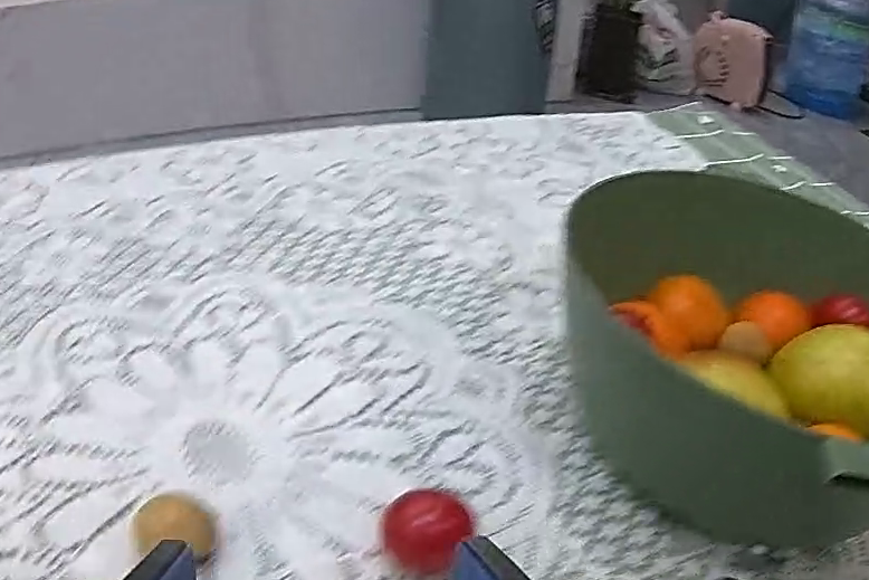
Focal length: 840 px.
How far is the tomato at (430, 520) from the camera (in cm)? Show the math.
Actual size ≈ 2.9 cm
Edges: (399, 563), (450, 493)
Size in pixels = √((450 - 399)² + (563 - 493)²) = 87 px
Depth = focal length · actual size / size in pixels = 840 · 2.9 / 87 = 28.0 cm
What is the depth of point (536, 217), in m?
0.492
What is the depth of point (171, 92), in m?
1.536
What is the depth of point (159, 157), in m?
0.539
